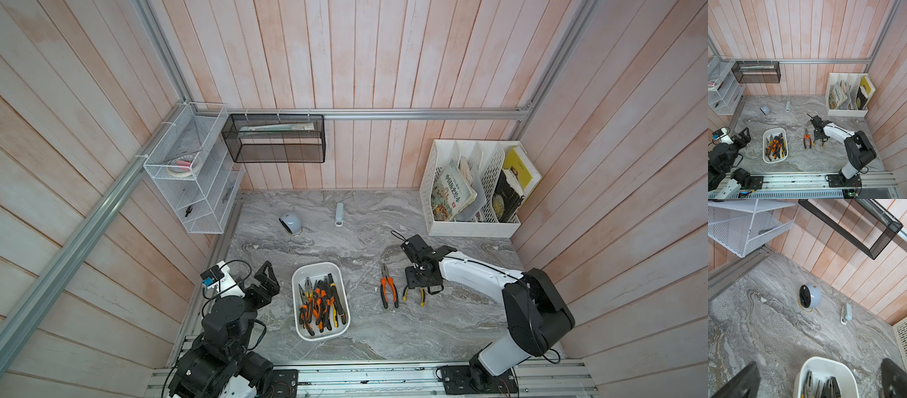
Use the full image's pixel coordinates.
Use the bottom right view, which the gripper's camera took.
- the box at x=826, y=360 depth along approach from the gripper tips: 159 millimetres
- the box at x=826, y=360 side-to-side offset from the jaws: 17 millimetres to the right
